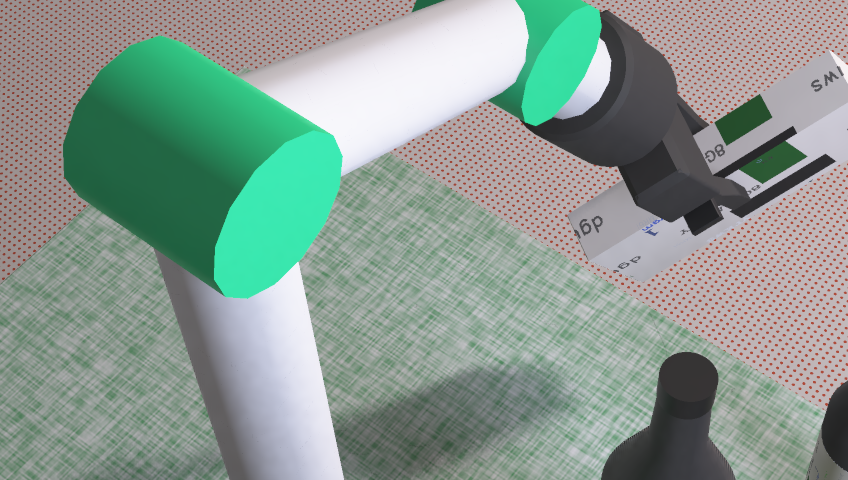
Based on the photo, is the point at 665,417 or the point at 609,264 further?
the point at 609,264

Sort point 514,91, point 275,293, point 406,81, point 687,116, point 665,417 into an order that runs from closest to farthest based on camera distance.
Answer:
point 275,293
point 406,81
point 514,91
point 665,417
point 687,116

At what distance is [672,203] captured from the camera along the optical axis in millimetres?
968

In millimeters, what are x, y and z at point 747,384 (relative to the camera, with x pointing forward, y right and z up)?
(1239, 228, -102)

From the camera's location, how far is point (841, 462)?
1.063 meters

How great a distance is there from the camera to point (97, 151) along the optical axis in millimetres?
584

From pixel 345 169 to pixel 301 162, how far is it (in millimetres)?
81

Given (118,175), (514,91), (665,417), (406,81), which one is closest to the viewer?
(118,175)

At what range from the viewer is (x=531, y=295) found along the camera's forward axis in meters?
1.289

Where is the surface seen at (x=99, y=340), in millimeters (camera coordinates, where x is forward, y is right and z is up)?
(1274, -235, -73)

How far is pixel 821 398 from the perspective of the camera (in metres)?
2.122

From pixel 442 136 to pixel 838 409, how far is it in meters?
1.374

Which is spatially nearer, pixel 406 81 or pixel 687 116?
pixel 406 81

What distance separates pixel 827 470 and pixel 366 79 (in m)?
0.534

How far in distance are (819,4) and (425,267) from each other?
4.535ft

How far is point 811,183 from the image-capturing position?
2.321 metres

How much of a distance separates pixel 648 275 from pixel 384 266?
22.9 centimetres

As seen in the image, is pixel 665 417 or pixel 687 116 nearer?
pixel 665 417

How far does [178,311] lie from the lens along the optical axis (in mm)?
649

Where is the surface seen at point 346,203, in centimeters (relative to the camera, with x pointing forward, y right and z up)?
(134.5, -5.9, 2.8)

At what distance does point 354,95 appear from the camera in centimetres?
65.7

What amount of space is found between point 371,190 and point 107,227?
20.3 cm

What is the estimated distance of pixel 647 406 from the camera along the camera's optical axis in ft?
4.035
